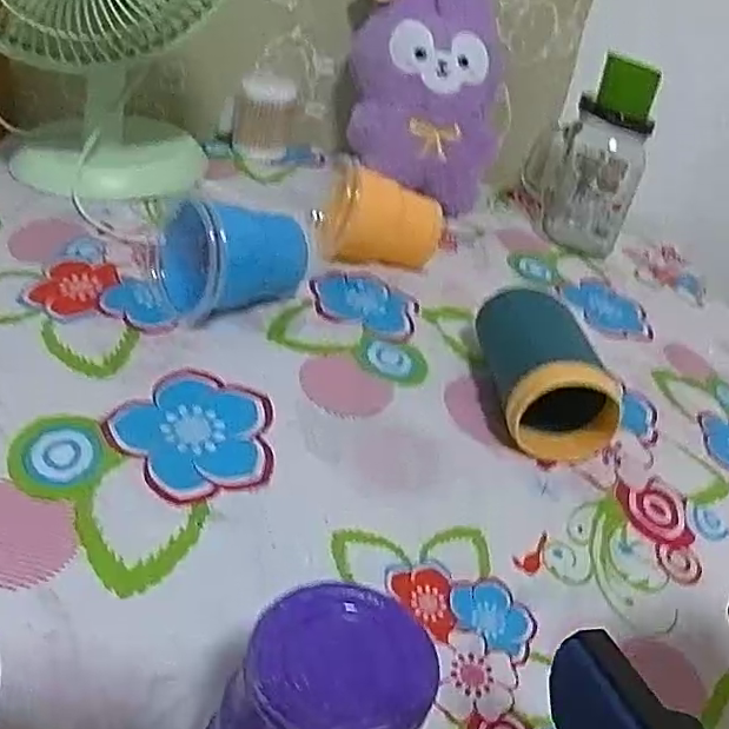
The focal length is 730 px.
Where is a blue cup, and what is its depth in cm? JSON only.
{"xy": [225, 258], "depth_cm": 39.8}
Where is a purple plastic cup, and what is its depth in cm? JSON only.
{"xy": [317, 721], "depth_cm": 17.2}
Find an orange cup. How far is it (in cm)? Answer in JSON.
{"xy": [369, 220], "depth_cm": 48.8}
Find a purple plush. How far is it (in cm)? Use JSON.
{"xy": [428, 61], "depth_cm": 56.6}
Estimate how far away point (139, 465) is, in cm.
34.1
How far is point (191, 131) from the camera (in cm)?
68.9
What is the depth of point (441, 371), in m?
0.437
